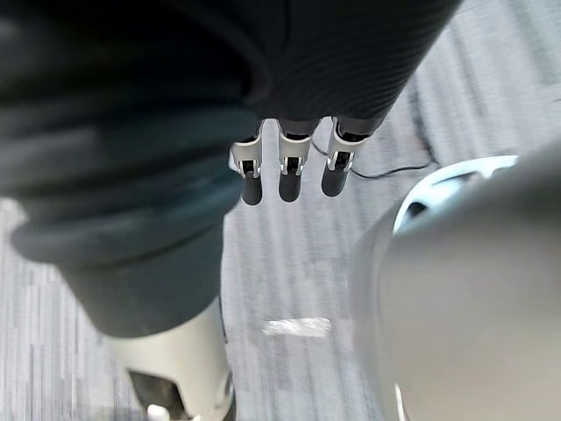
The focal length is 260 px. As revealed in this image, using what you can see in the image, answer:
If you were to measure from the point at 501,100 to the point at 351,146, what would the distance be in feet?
1.855

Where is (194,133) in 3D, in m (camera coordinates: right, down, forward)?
(-0.016, -0.018, 0.053)

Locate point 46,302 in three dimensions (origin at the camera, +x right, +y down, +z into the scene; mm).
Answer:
(-903, 320, 1048)

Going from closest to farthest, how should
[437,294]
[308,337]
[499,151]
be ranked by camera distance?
[437,294] → [499,151] → [308,337]

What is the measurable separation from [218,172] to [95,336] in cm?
111.2

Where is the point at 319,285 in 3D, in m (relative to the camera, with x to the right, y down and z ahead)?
(0.105, 0.148, 0.615)

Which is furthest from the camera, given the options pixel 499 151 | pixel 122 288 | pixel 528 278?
pixel 499 151

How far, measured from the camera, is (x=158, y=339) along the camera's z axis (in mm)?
66

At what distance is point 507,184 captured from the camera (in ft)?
0.430

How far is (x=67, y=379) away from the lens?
951mm

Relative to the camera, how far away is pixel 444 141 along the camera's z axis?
53.6cm

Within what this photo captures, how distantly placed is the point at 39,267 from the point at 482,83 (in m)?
1.569

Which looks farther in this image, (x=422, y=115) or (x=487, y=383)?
(x=422, y=115)

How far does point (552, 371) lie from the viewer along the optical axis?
0.375 ft

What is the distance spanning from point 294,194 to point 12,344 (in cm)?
158.1

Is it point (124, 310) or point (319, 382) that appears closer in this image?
point (124, 310)

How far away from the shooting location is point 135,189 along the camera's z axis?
5.0cm

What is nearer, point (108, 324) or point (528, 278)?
point (108, 324)

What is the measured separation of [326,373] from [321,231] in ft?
1.033

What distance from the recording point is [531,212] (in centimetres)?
11.8

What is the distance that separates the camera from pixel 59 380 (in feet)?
3.181

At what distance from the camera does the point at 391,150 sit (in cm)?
57.7
